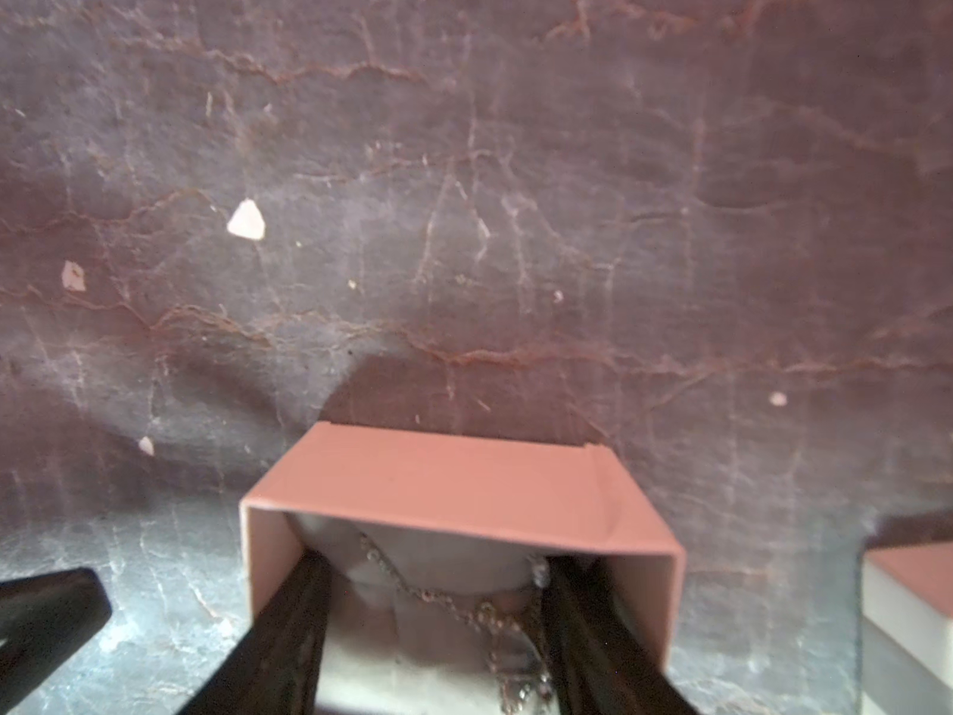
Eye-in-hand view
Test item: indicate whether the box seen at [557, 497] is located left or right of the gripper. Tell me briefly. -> From what I can see, right.
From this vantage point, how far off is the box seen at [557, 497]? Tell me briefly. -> About 76 millimeters.
